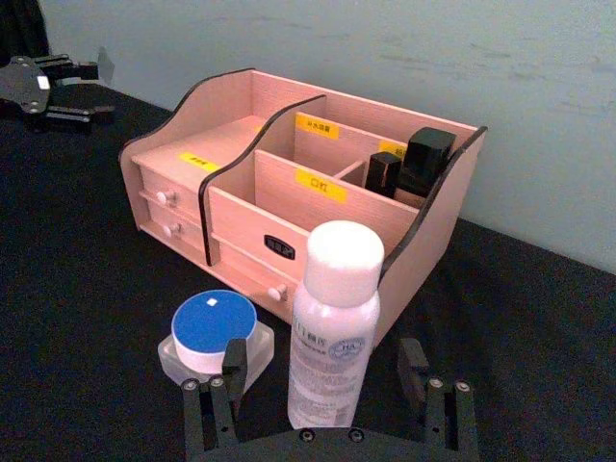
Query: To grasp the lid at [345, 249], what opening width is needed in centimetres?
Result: Roughly 3.2 centimetres.
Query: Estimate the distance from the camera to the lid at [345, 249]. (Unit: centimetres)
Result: 16.4 centimetres.
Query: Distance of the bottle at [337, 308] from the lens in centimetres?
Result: 17.2 centimetres, roughly.
